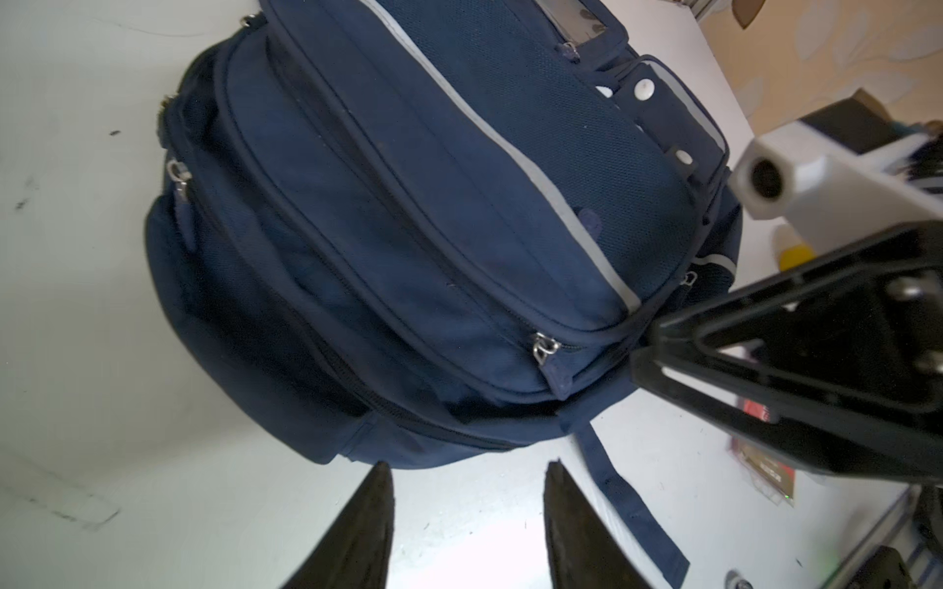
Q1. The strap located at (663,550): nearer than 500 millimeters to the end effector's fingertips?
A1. Yes.

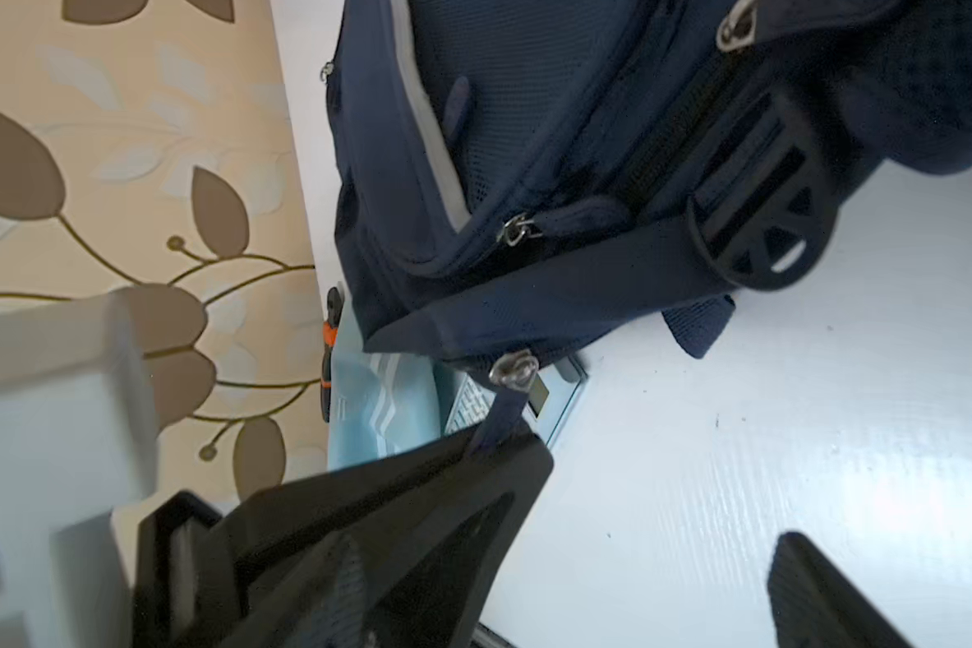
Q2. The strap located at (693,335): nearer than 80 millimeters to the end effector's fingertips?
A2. No.

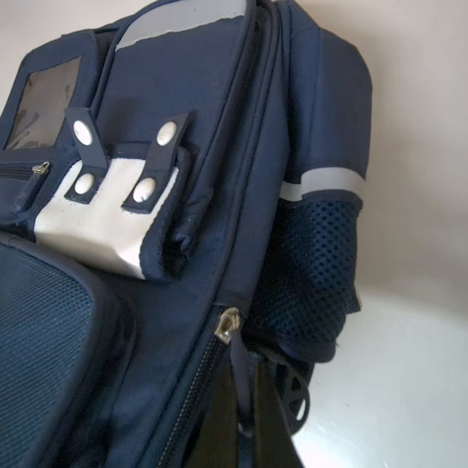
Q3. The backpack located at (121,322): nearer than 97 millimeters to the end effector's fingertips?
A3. Yes.

